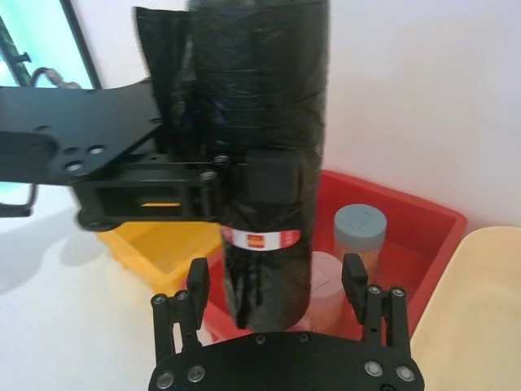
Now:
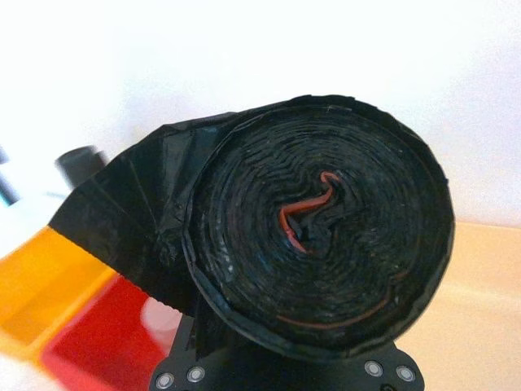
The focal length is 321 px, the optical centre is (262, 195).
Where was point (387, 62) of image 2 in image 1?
out of view
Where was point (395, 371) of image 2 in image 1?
on the gripper
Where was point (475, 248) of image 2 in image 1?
out of view
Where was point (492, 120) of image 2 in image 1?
out of view
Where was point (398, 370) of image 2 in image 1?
on the gripper
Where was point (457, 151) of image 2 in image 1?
out of view
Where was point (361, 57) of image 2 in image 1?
out of view
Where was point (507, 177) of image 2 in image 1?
out of view
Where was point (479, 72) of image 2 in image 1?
out of view
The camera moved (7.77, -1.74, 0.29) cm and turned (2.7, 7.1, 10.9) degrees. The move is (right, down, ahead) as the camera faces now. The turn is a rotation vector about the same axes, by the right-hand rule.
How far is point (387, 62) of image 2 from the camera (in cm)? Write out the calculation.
Match in image 1: out of view, so can't triangulate
Depth by eye ≈ 26.9 cm
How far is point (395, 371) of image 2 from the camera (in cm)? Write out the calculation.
Match in image 1: it moves with the camera, so can't triangulate
Depth by eye ≈ 10.0 cm
